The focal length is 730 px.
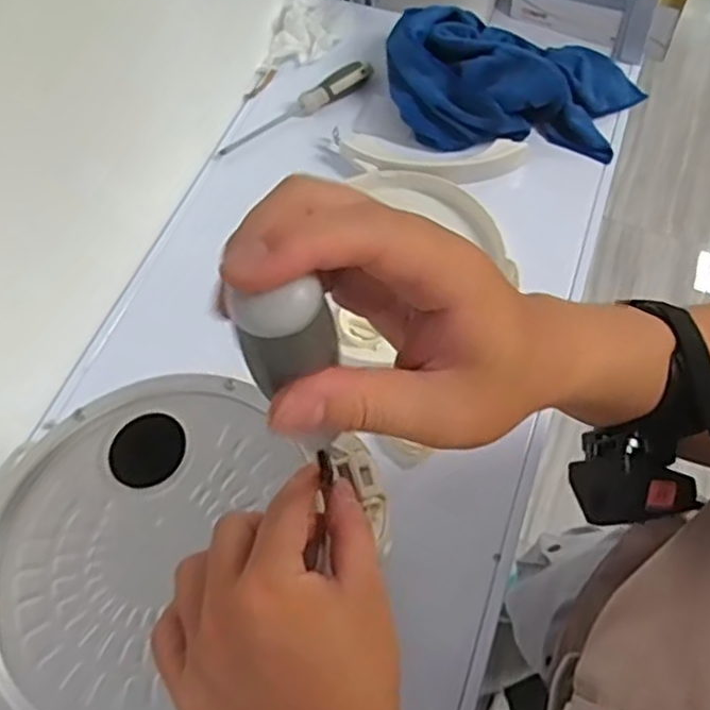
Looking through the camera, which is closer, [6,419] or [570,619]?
[570,619]

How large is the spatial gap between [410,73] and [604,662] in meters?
0.56

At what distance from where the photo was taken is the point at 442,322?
0.810ft

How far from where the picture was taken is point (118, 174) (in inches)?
30.45

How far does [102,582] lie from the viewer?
41.7 centimetres

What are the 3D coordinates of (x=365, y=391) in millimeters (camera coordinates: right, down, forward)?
(4, 11, 246)

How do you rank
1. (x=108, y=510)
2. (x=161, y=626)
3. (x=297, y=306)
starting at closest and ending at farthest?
(x=297, y=306) < (x=161, y=626) < (x=108, y=510)

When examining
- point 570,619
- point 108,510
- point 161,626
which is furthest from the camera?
point 570,619

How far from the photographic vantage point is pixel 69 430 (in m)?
0.44

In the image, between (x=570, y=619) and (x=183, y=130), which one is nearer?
(x=570, y=619)

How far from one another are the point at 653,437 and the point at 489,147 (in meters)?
0.43

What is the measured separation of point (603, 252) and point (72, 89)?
4.494ft

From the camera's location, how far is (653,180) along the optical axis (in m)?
1.95

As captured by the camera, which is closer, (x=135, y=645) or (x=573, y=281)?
(x=135, y=645)

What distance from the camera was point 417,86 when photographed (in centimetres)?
71.3

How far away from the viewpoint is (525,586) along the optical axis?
0.93 meters

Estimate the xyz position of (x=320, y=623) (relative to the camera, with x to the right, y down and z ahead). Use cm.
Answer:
(-1.2, 11.2, 33.9)

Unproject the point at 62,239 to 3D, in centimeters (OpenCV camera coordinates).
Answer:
(-29.2, -12.3, 77.8)

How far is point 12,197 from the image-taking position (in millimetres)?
764

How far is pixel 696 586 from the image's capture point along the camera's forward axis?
331mm

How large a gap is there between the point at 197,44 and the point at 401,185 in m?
0.27

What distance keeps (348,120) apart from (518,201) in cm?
20.5

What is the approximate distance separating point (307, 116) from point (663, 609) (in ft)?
1.96
